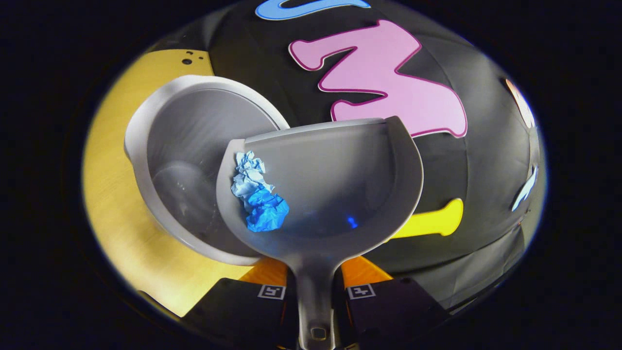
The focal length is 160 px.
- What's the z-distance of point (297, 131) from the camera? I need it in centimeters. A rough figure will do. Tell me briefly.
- The estimated depth of point (297, 131) from the camera is 18 centimeters.
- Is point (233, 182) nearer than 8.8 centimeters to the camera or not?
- No.
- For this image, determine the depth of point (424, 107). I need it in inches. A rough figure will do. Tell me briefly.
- The range from the camera to point (424, 107) is 8 inches.
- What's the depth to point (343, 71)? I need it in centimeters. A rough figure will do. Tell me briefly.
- Relative to the camera, point (343, 71) sits at a depth of 23 centimeters.
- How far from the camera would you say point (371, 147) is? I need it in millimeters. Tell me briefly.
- Looking through the camera, point (371, 147) is about 159 millimeters away.
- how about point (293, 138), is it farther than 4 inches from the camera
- Yes.
